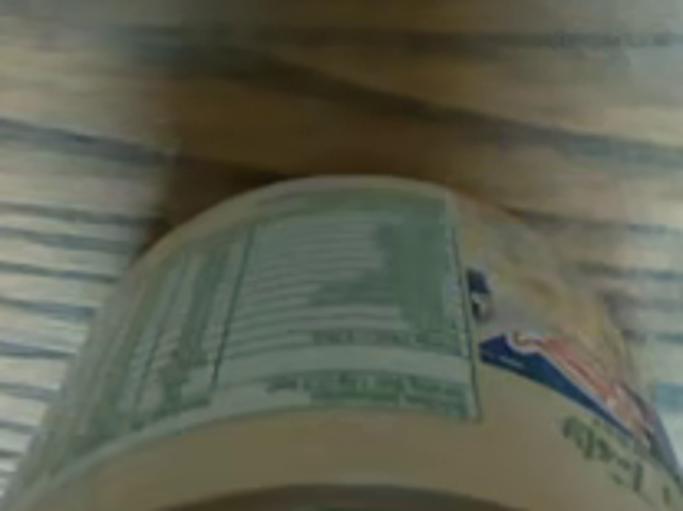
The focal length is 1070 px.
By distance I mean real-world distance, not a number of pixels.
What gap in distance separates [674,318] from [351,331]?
6.1 centimetres

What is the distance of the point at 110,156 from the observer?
0.132 meters

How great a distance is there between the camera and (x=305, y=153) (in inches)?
5.06

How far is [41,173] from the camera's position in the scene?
5.26 inches

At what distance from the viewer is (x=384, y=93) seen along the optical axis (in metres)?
0.125

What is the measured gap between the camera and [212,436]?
0.073 metres

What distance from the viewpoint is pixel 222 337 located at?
8.6 centimetres

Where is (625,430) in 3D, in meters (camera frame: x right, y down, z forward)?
(0.023, 0.014, 0.086)

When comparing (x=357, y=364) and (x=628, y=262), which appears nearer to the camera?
(x=357, y=364)

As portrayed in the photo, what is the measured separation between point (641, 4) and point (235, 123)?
0.161ft

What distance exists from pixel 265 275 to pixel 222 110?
37 millimetres

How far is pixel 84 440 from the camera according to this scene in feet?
0.264

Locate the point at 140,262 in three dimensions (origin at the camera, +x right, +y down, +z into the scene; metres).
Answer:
(-0.023, 0.001, 0.127)

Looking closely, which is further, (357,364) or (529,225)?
(529,225)

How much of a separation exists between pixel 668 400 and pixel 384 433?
0.073 metres

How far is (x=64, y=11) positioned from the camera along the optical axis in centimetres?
12.6

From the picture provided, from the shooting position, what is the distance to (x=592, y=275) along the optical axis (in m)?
0.130

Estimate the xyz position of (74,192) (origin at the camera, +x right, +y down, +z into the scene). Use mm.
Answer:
(-33, -8, 134)

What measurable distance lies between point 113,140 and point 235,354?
0.184 feet
